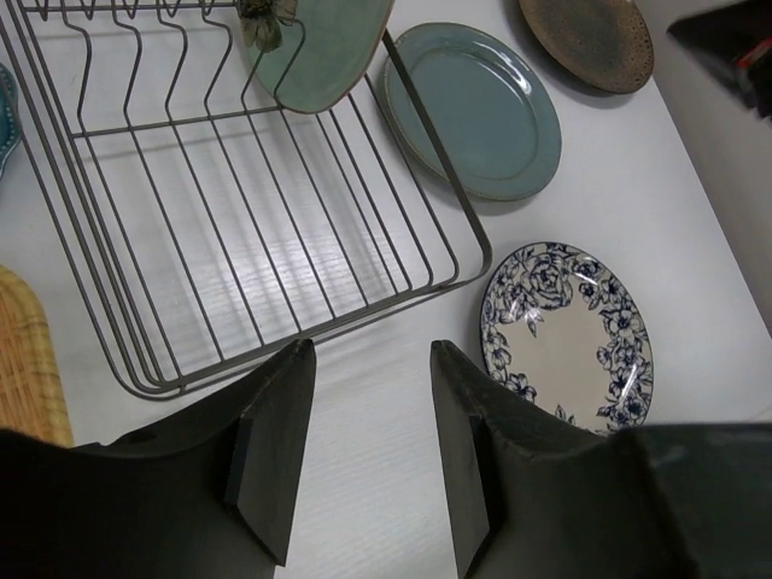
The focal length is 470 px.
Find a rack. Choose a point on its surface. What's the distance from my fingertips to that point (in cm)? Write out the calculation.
Where the fingertips would meet: pixel (370, 347), depth ≈ 14.9 cm
Rack: pixel (232, 226), depth ≈ 38.1 cm
Ahead = object depth - fingertip depth = 38.1 - 14.9 = 23.2 cm
Right of the fingertips ≈ -12.2 cm
Down from the fingertips ≈ -7.3 cm
Straight-line distance = √(ahead² + right² + down²) = √(23.2² + (-12.2)² + (-7.3)²) = 27.2 cm
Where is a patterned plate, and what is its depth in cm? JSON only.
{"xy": [563, 334], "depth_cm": 47.6}
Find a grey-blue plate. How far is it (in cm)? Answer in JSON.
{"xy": [491, 111], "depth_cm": 53.1}
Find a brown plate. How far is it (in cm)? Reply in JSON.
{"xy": [598, 39], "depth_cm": 65.5}
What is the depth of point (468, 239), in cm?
47.4
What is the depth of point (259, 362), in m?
0.346
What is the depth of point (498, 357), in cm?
43.5
